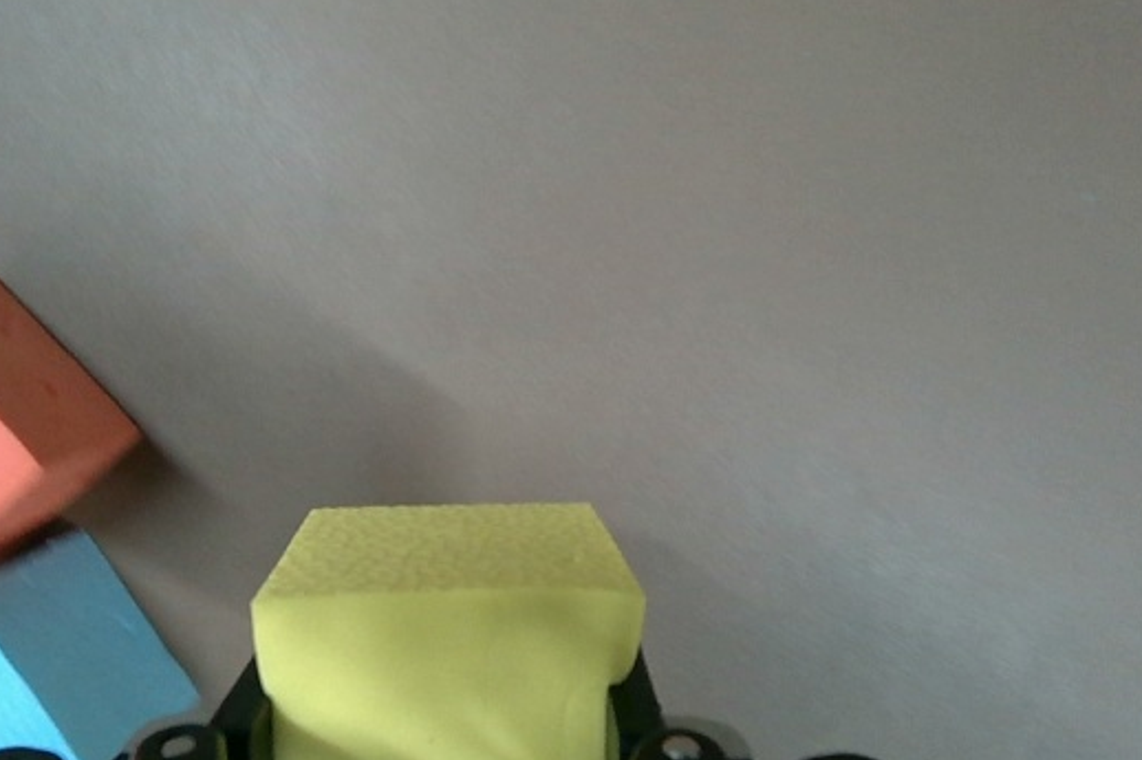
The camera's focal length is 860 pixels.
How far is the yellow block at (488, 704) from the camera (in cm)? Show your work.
Physical size ≈ 5.2 cm
Endpoints: (274, 704), (605, 704)
Apparent size = 605 - 274 = 331 px
Distance = focal length · physical size / apparent size = 860 · 5.2 / 331 = 13.5 cm
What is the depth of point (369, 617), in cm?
13.3
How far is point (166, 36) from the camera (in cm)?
23.6
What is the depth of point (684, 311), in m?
0.249
